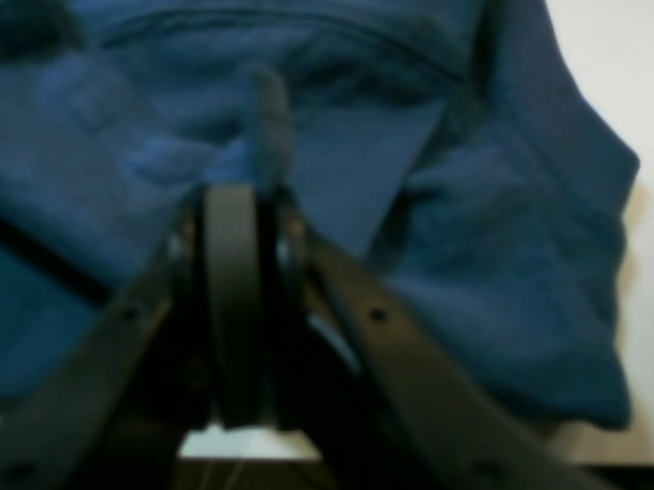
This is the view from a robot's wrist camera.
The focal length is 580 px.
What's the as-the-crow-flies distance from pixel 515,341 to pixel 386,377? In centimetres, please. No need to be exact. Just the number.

9

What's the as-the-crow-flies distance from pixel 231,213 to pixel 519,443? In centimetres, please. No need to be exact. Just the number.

6

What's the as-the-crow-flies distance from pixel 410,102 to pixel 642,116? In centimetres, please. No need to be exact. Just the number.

10

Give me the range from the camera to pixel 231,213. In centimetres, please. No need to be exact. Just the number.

10

